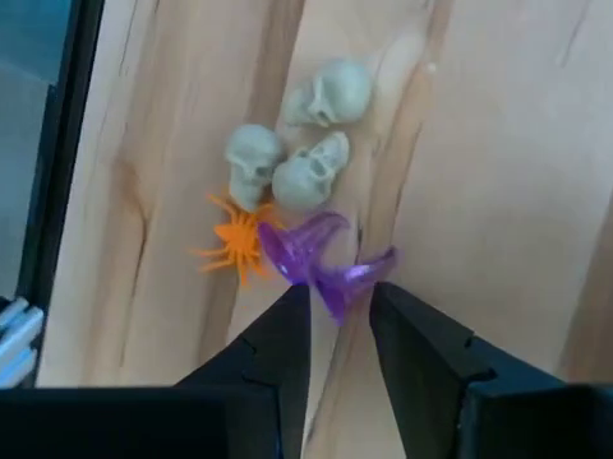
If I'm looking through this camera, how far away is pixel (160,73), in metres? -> 0.150 m.
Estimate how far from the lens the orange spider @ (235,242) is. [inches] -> 5.1 in.
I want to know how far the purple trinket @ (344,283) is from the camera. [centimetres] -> 11.3 cm.
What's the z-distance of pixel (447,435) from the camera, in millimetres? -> 65 mm.
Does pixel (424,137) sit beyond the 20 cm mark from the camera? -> No.
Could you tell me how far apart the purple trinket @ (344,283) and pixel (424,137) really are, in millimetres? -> 44 mm.
